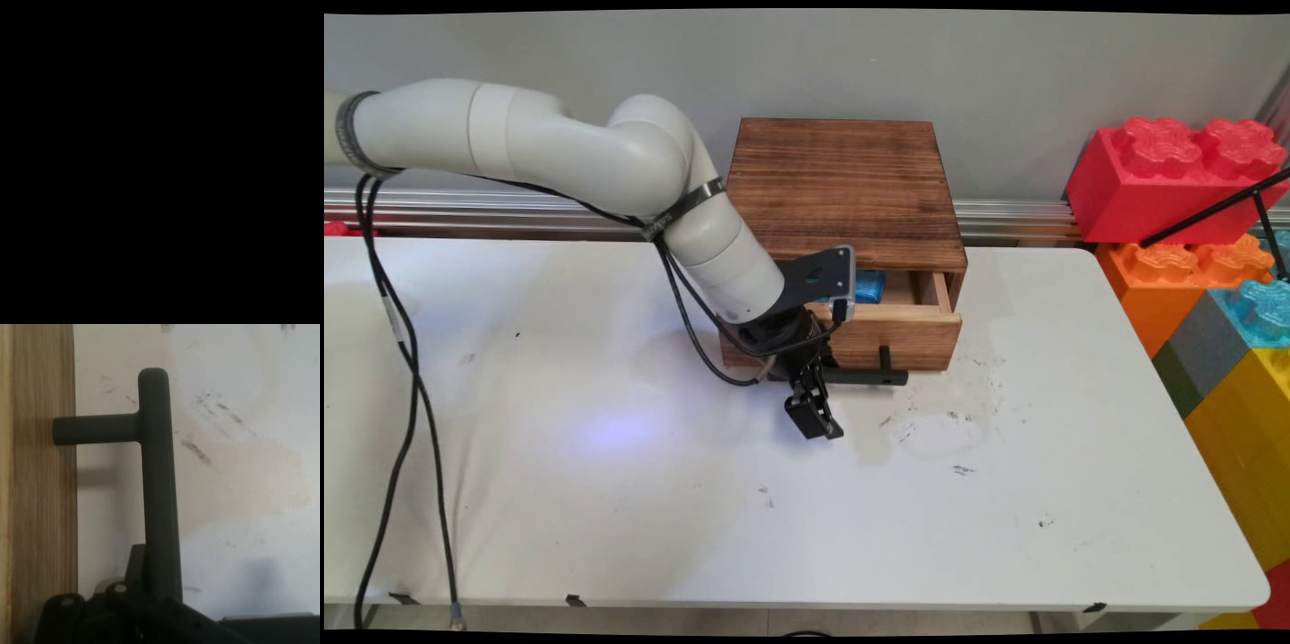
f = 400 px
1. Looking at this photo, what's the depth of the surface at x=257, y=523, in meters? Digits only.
0.250
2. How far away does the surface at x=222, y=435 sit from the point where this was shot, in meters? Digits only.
0.260
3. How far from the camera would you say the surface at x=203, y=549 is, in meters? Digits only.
0.247
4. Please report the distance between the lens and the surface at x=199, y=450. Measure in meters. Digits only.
0.259
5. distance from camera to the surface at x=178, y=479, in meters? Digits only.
0.255
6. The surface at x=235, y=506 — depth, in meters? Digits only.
0.252
